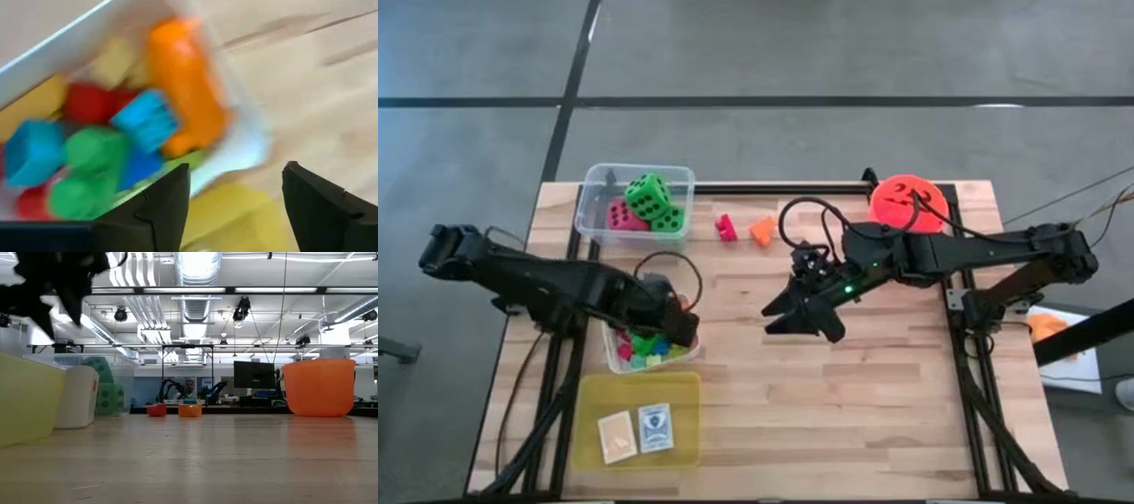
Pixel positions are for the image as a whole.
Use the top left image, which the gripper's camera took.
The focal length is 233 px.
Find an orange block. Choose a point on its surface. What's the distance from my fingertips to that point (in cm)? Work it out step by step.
Where the fingertips would meet: at (236, 171), depth ≈ 11.0 cm
Orange block: at (188, 81), depth ≈ 15.1 cm
Ahead = object depth - fingertip depth = 15.1 - 11.0 = 4.1 cm
Right of the fingertips ≈ -2.7 cm
Down from the fingertips ≈ -5.1 cm
Straight-line distance = sqrt(ahead^2 + right^2 + down^2) = sqrt(4.1^2 + (-2.7)^2 + (-5.1)^2) = 7.1 cm
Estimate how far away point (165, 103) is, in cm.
16.0
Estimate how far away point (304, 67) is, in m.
0.262
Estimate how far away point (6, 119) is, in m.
0.153
